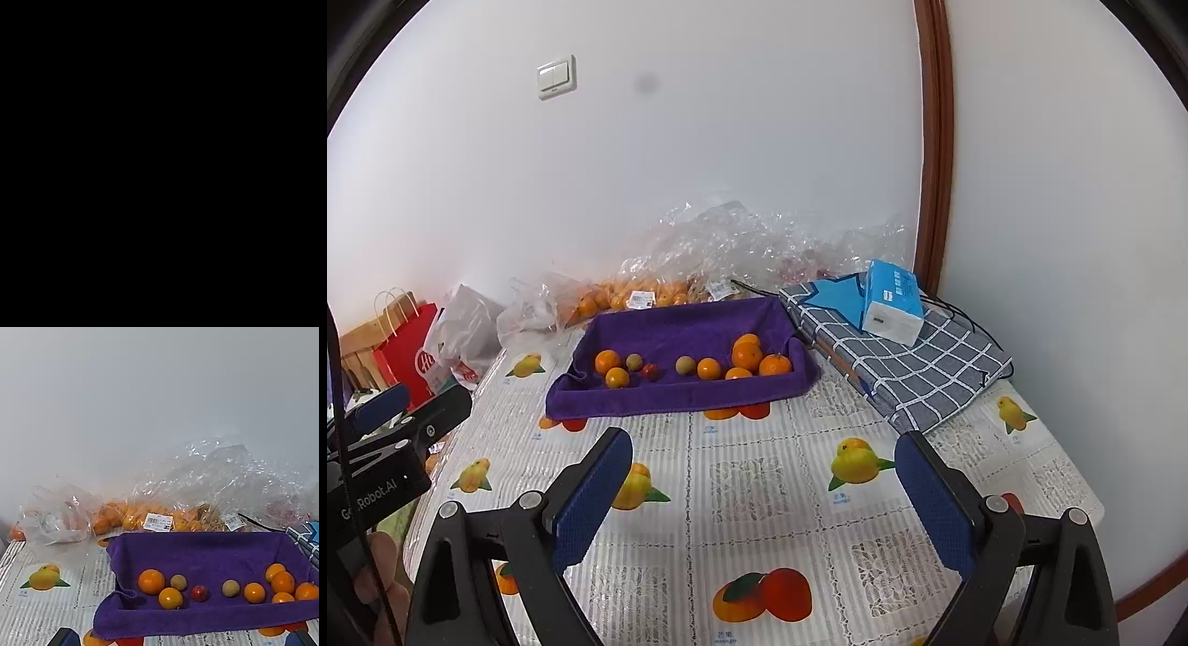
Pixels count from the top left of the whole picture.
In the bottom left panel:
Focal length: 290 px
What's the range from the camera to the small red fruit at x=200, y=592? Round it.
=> 40 cm.
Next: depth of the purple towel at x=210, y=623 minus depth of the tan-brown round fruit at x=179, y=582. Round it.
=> -8 cm.
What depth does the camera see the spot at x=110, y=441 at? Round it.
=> 65 cm.
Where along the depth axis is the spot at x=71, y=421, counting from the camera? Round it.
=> 62 cm.
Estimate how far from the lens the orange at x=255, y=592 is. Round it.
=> 39 cm.
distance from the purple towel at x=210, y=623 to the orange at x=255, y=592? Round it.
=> 9 cm.
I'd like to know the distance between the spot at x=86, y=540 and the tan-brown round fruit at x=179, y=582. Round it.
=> 24 cm.
